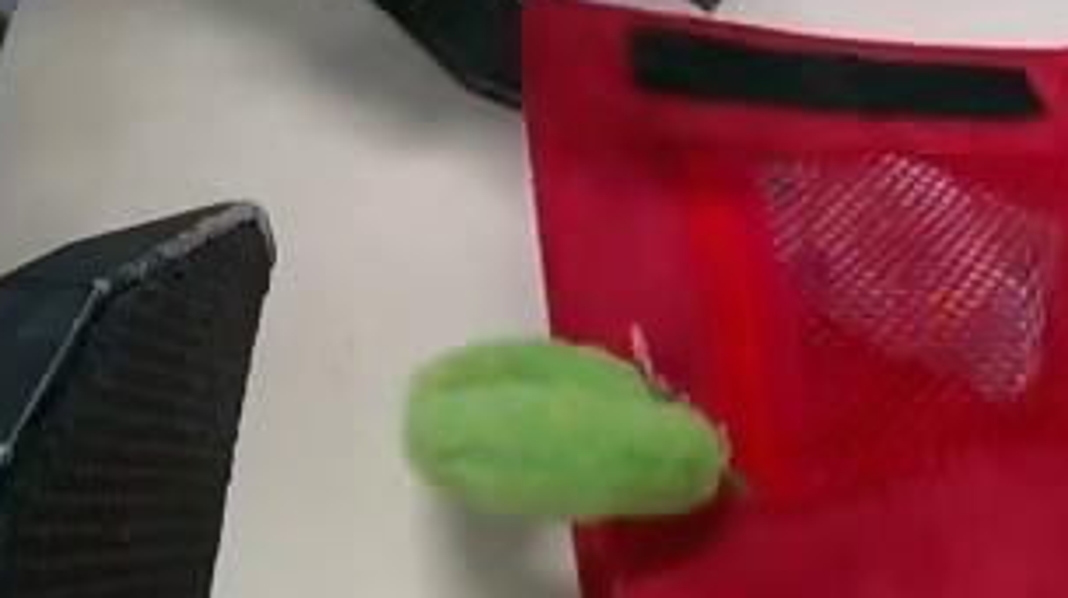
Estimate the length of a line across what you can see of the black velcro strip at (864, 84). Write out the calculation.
Physical span ≈ 12.3 cm
Endpoints: (633, 59), (1040, 103)
Span in pixels = √((1040 − 633)² + (103 − 59)²) = 409 px
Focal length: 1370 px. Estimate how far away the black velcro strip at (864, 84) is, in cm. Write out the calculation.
Distance from the camera = focal length × physical span / span in pixels = 1370 × 12.3 / 409 = 41.2 cm
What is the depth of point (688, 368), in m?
0.321
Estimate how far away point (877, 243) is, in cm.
35.3
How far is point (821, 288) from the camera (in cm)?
34.2
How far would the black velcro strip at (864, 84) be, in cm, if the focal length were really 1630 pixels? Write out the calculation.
Distance from the camera = focal length × physical span / span in pixels = 1630 × 12.3 / 409 = 49.0 cm
